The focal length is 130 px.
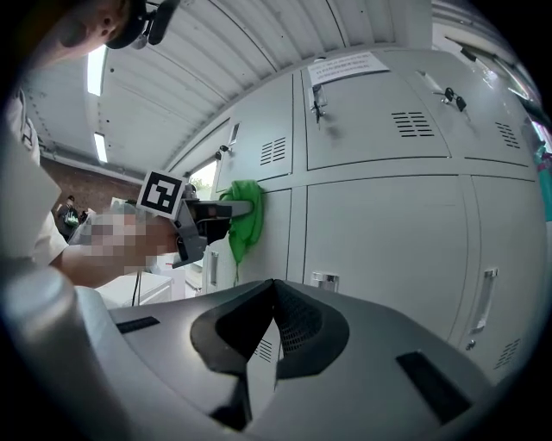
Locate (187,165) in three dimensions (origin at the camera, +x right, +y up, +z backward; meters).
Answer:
(-1.740, 1.017, -2.156)

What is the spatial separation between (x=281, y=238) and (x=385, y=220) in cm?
17.5

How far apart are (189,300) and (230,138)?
1.643 feet

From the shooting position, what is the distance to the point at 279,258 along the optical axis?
0.777 feet

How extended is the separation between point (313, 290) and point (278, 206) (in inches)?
7.44

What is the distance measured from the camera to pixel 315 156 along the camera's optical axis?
23.2cm

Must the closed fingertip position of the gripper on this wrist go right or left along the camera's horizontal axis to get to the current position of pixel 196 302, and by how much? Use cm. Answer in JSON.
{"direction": "left", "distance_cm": 4.1}

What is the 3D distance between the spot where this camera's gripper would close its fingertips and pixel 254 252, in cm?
17.1

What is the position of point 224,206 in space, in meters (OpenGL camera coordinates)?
(-0.089, 0.020, -0.212)

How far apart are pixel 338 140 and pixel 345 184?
9.2 centimetres

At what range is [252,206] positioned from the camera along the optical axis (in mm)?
253

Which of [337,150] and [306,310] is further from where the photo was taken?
[337,150]

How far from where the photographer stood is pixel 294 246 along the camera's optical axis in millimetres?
226

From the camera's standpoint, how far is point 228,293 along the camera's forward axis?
7.8cm

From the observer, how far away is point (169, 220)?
170 millimetres

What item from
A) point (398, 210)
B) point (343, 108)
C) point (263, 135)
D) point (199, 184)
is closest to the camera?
point (398, 210)

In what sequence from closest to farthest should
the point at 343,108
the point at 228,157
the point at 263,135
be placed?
the point at 343,108 → the point at 263,135 → the point at 228,157

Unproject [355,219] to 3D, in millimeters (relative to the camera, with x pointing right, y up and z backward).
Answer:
(120, -2, -180)

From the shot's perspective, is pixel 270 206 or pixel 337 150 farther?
pixel 270 206

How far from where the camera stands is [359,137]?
191 millimetres

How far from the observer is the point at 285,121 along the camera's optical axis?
0.290 m

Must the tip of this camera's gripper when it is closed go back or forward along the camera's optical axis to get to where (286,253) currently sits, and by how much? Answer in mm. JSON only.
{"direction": "forward", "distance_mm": 125}

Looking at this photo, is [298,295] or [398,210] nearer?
[298,295]

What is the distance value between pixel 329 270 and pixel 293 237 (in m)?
0.082

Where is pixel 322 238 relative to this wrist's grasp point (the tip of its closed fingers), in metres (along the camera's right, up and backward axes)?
(0.080, 0.020, -0.097)

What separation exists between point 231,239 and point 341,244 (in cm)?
20.9

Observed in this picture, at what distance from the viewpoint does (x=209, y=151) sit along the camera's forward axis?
5.909 feet
